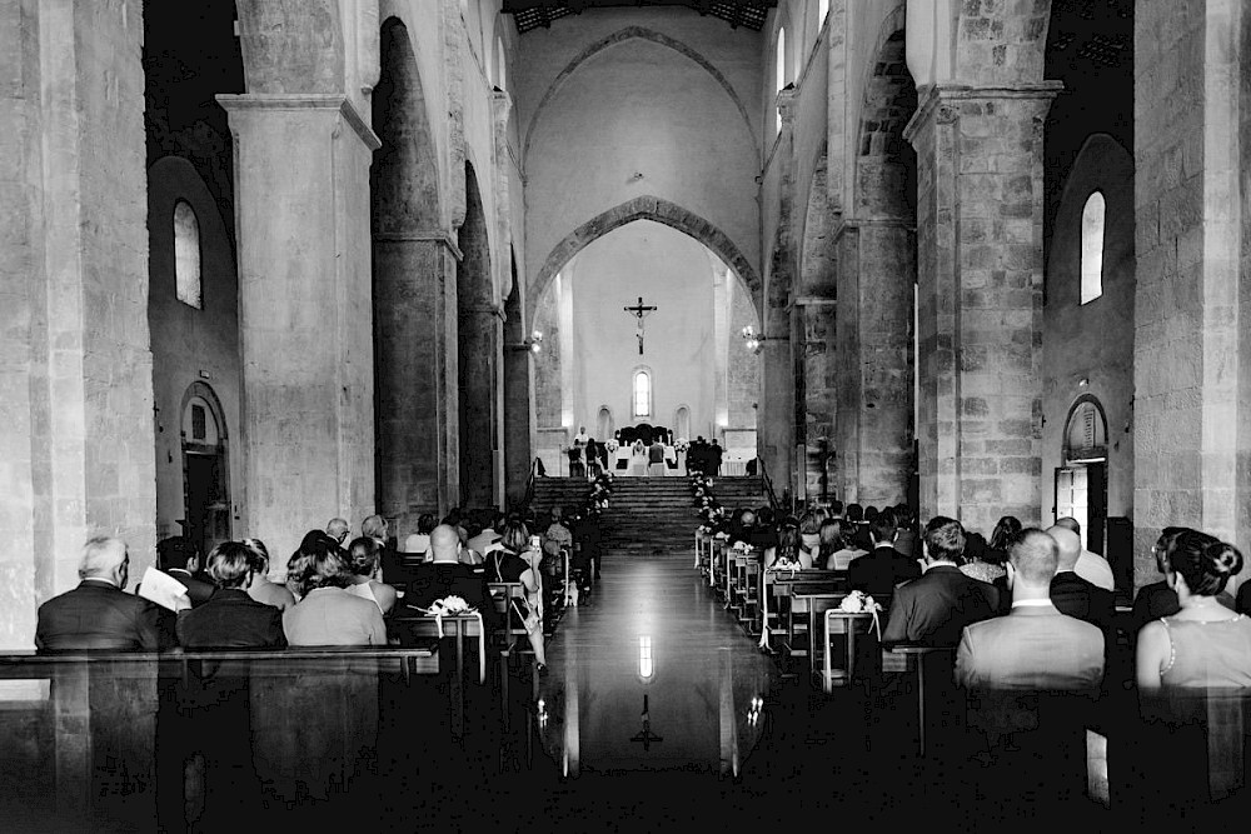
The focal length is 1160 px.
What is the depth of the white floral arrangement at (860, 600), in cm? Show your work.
Opposite edges: (838, 606), (882, 607)
True size ≈ 26.7 cm
Size in pixels = √((882 − 838)² + (607 − 606)²) = 44 px
Distance from the camera = focal length × true size / size in pixels = 1160 × 26.7 / 44 = 703.9 cm
